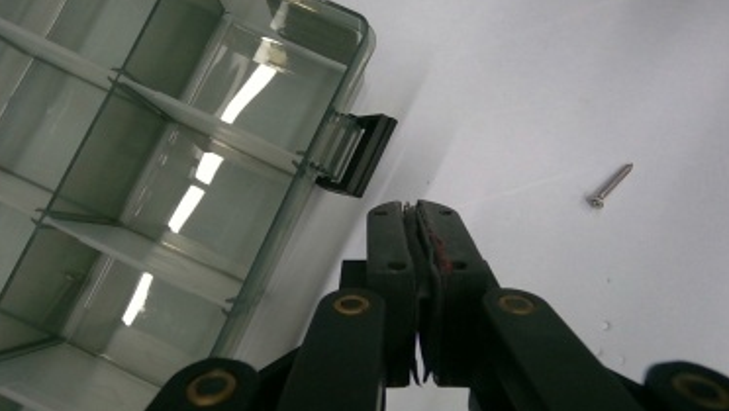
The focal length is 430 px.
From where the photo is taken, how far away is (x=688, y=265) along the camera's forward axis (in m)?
0.168

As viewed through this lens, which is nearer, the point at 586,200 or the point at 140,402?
the point at 140,402

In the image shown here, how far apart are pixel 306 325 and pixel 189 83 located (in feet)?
0.350

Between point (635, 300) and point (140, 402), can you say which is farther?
point (635, 300)

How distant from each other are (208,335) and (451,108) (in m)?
0.132

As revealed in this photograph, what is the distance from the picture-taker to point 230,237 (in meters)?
0.167

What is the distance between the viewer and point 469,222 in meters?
0.169

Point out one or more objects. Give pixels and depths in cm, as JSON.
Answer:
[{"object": "white tabletop", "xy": [610, 184], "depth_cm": 17.1}]

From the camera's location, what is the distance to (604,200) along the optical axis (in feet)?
0.562

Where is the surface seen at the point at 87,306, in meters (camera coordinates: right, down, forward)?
(-0.107, 0.039, 0.162)

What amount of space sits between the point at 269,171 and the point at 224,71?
0.147 ft

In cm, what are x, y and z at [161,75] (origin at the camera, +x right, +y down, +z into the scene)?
(-7.1, -4.6, 15.1)

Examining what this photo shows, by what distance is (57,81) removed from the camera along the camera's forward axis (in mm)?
171

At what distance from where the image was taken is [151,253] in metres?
0.145

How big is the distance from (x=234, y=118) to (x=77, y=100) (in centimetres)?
6.3

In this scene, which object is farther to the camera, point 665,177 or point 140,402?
point 665,177

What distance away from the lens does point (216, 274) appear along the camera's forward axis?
16.3cm

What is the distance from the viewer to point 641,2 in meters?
0.181
